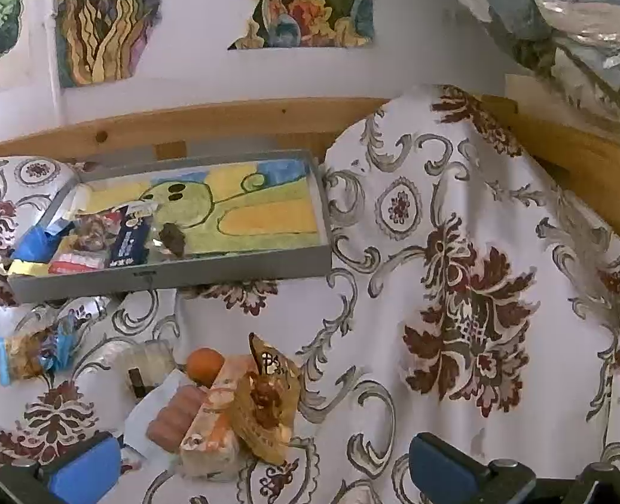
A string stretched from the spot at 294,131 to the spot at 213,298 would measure 34.6 cm.
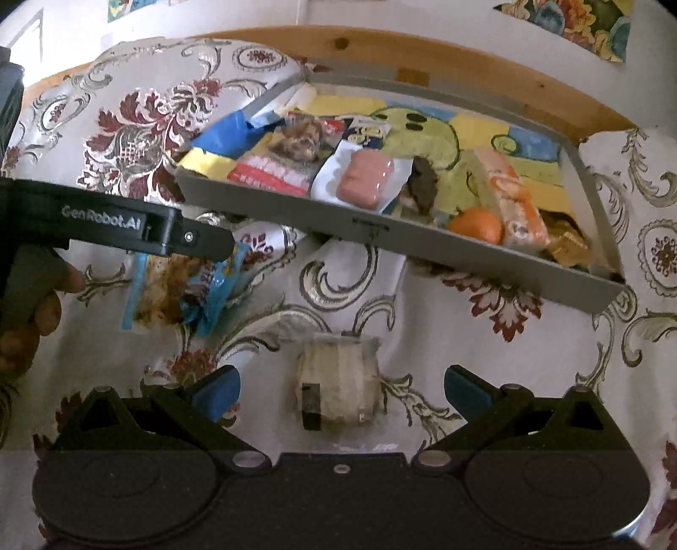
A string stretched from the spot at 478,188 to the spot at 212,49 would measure 35.3 cm.
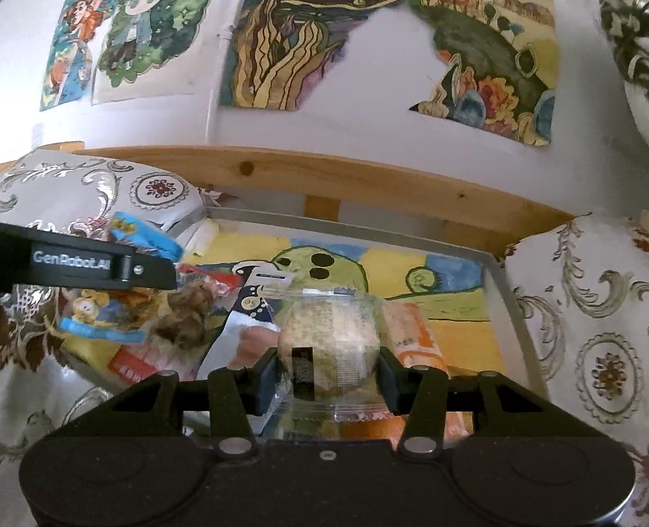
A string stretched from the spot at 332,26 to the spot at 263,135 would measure 20.6 cm.
